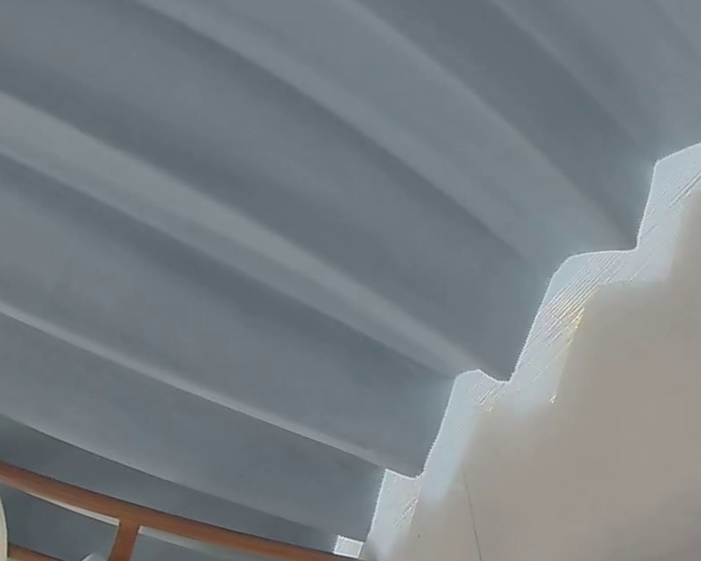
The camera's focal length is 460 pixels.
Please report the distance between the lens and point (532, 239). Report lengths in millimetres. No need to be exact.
563 mm
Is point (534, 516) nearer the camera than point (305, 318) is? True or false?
true
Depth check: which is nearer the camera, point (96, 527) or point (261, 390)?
point (261, 390)
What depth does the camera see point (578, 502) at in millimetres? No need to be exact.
374 mm
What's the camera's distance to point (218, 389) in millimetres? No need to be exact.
584 mm
